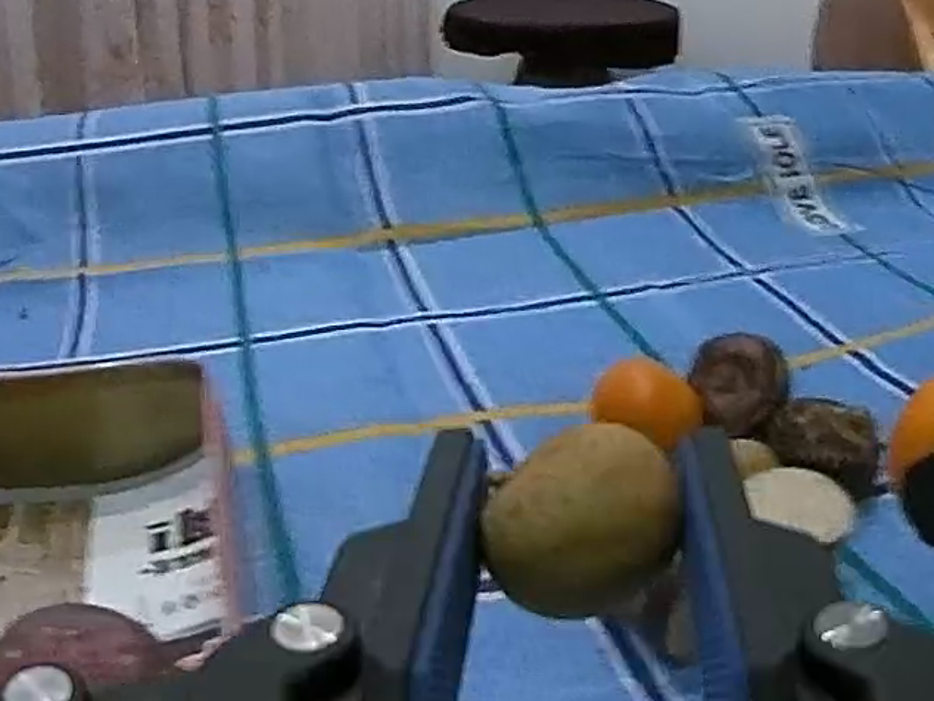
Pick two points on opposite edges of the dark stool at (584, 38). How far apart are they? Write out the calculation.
True span: about 58.3 cm
Edge pixels: (442, 38), (681, 38)
Span in the image = 681 - 442 = 239 px
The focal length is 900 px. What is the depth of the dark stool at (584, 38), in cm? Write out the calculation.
Depth = focal length * true span / span in the image = 900 * 58.3 / 239 = 219.5 cm
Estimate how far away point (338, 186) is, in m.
0.452
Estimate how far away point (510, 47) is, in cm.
213.3
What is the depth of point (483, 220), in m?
0.461
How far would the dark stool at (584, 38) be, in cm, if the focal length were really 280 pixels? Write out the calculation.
Depth = focal length * true span / span in the image = 280 * 58.3 / 239 = 68.3 cm
